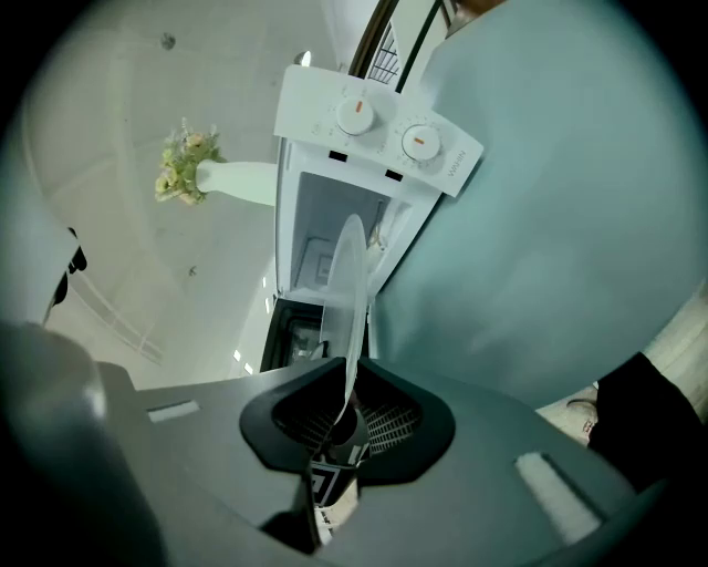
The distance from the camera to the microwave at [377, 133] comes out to 13.9 centimetres.
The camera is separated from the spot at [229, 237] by 348.6 centimetres.
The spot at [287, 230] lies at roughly 26.4 centimetres from the camera.
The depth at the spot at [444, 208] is 22.7 centimetres.
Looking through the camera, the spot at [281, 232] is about 26.5 centimetres away.
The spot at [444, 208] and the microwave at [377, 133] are 15.0 centimetres apart.
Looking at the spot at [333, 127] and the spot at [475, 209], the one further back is the spot at [475, 209].
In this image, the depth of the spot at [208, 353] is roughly 229.8 centimetres.
